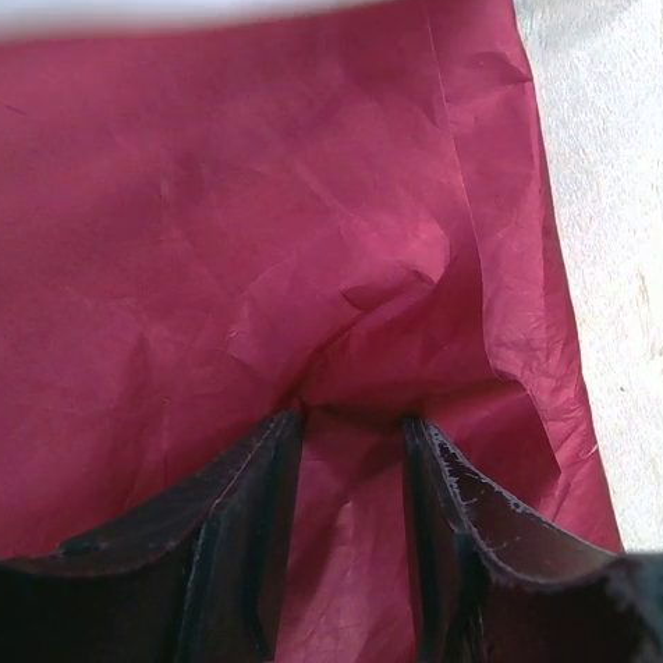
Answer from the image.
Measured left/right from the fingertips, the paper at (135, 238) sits 1.7 inches left.
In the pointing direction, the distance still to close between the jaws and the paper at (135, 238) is 0.6 inches.
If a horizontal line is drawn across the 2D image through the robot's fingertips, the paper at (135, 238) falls above it.
